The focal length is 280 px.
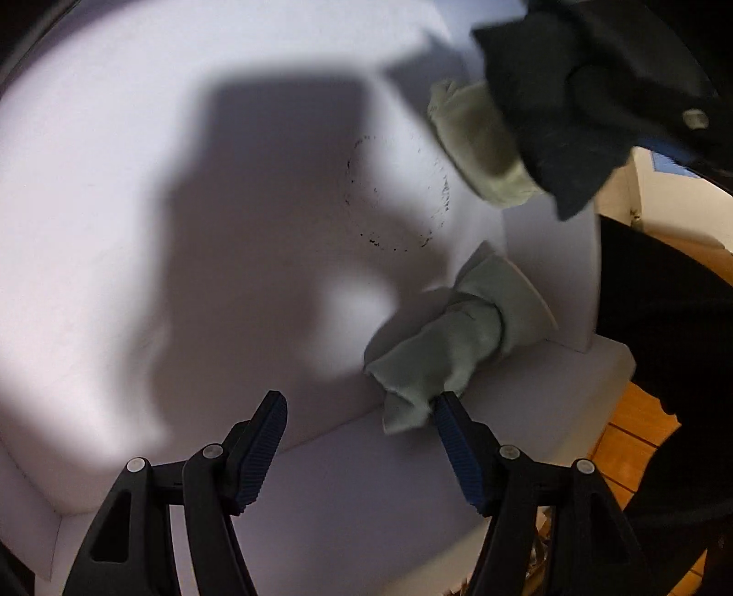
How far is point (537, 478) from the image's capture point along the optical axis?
61 millimetres

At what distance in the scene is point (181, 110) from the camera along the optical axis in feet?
0.24

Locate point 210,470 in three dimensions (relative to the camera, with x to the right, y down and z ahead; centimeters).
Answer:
(-4.2, 4.2, 6.3)

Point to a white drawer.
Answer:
(137, 229)

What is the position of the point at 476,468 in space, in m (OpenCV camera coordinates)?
(0.034, 0.044, 0.070)

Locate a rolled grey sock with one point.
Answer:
(457, 339)

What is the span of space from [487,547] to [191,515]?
0.07 meters

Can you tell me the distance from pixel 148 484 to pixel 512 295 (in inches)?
7.97

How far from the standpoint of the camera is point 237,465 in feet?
0.22

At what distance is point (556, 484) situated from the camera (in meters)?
0.06

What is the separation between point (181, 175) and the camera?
8.5 cm

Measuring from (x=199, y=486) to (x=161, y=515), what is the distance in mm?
20

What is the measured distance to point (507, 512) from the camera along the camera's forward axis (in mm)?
48

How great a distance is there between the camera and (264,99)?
89 mm

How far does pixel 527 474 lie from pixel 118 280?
0.523ft

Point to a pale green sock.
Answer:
[476,146]

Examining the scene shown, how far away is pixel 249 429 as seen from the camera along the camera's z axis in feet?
0.28
